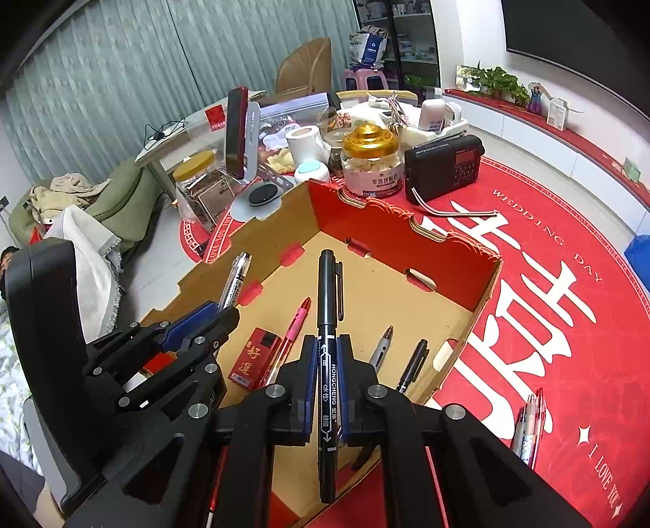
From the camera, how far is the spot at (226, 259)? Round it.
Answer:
28 cm
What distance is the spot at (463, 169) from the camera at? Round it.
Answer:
34 cm
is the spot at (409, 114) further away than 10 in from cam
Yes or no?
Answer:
yes
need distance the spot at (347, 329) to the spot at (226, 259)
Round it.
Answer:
16 cm
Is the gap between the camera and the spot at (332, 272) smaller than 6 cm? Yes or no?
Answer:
no
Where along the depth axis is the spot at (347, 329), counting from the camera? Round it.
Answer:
26 cm
